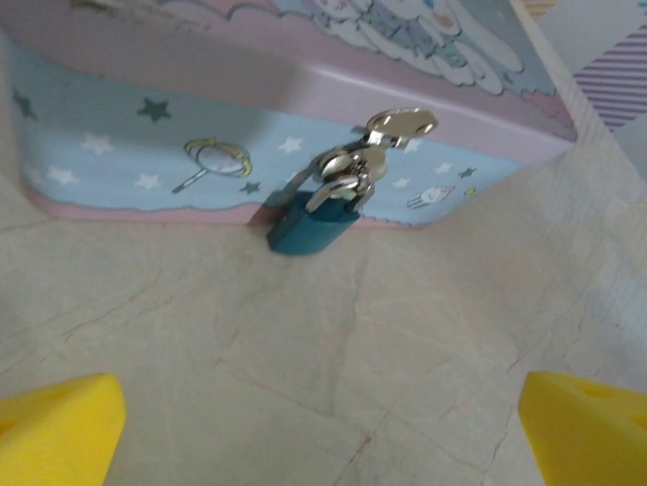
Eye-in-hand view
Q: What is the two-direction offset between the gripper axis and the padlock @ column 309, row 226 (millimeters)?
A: Left 3 millimeters / up 20 millimeters
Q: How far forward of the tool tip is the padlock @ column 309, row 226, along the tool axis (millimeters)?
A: 52 millimeters
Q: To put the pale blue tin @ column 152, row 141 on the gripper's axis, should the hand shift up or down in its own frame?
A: Up
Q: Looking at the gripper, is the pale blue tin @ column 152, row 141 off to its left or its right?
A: Left
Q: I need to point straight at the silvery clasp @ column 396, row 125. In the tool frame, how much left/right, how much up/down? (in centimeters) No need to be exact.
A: Right 2 centimeters / up 5 centimeters
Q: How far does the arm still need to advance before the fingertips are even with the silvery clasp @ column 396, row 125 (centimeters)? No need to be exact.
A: 4 centimeters
